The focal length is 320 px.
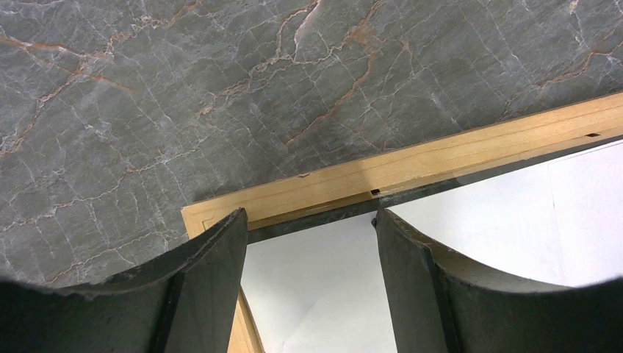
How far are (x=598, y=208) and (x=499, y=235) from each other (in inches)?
2.06

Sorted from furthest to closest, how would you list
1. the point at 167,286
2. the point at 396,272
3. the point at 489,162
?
the point at 489,162 → the point at 396,272 → the point at 167,286

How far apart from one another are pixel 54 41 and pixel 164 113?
0.07 m

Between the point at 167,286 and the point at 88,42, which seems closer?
the point at 167,286

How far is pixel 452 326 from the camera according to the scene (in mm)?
69

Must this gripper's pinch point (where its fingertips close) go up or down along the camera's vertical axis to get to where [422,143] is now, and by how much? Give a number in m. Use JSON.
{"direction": "up", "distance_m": 0.035}

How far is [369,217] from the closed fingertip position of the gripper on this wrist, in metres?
0.03

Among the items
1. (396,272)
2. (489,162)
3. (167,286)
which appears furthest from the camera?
(489,162)

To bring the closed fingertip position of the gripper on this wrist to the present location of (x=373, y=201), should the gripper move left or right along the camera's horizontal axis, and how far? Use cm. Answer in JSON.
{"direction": "right", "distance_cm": 3.1}

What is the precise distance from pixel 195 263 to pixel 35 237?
14.8 centimetres

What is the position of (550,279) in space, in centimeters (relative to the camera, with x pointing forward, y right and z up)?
(16.7, 12.3, -5.4)

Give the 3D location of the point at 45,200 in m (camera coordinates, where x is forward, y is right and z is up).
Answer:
(0.169, -0.146, -0.012)

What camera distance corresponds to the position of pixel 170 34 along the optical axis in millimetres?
161

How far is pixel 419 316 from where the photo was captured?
9.0 centimetres

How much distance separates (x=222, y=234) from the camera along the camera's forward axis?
0.364 ft

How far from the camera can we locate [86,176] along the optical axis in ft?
0.55

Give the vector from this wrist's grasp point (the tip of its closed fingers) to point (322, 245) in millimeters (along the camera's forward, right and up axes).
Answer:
(17, 5, -17)

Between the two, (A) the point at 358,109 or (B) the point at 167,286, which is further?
(A) the point at 358,109

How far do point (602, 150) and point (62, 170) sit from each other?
0.920ft

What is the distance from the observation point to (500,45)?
15.9cm

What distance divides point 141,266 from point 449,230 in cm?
14.0

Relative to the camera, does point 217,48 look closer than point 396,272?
No

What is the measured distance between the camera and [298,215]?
16.0cm

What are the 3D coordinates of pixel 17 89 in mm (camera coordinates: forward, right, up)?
(164, -155, 46)

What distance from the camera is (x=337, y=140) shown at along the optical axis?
16.4 centimetres

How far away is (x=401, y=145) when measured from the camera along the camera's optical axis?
16.4 centimetres

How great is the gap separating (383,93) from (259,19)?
0.07m
